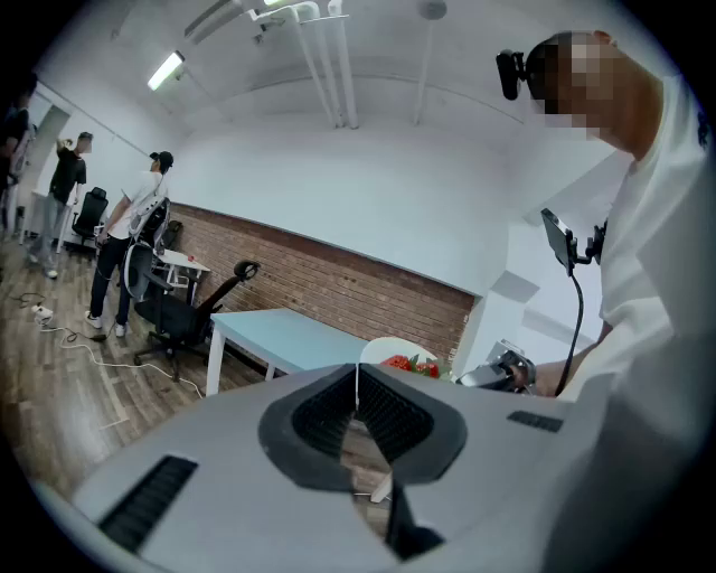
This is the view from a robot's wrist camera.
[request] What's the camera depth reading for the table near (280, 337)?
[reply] approximately 0.81 metres
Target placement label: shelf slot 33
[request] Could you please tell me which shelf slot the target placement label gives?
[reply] Shelf slot 33
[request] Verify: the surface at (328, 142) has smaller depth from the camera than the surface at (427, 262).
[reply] no
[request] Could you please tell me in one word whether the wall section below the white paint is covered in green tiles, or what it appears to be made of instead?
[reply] Brick
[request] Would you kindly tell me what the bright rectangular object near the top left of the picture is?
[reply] It is a ceiling light.
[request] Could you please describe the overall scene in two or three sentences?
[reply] This is a wide-angle view of an indoor room with a wood-look floor, white upper walls and pipes along the ceiling. A person in a white top stands close by on the right, while other people stand further back on the left near office chairs. A gripper fills the bottom of the view, with a light blue table just beyond it.
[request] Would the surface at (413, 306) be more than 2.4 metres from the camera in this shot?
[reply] no
